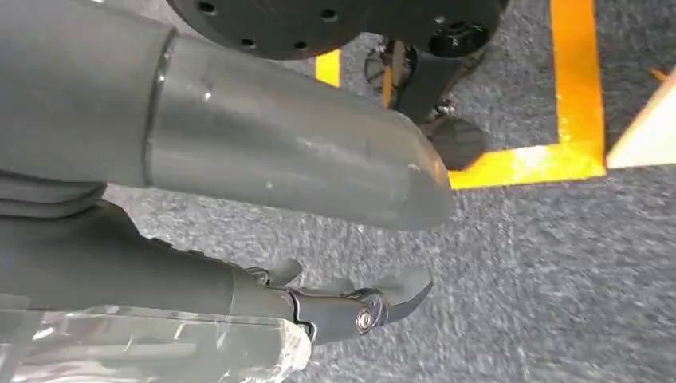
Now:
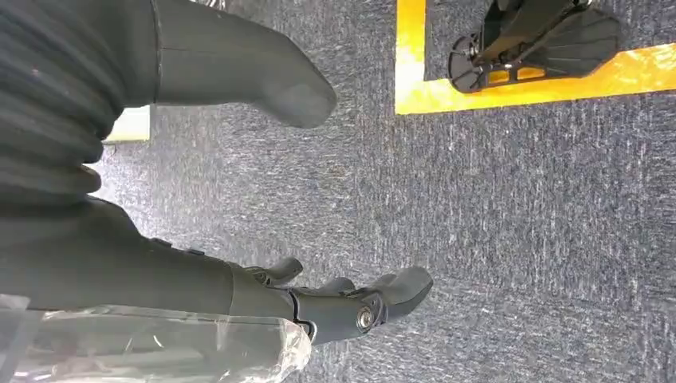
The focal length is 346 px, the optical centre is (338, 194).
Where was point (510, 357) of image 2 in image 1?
out of view
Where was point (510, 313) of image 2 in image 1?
out of view
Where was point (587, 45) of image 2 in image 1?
[461, 146]
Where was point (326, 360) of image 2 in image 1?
out of view
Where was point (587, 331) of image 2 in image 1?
out of view
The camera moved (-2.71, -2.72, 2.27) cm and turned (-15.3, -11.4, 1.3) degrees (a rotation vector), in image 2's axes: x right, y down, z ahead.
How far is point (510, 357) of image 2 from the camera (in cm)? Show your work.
Match in image 1: out of view, so can't triangulate
Depth ≈ 55.4 cm
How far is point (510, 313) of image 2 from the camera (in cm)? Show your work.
Match in image 1: out of view, so can't triangulate
Depth ≈ 55.0 cm
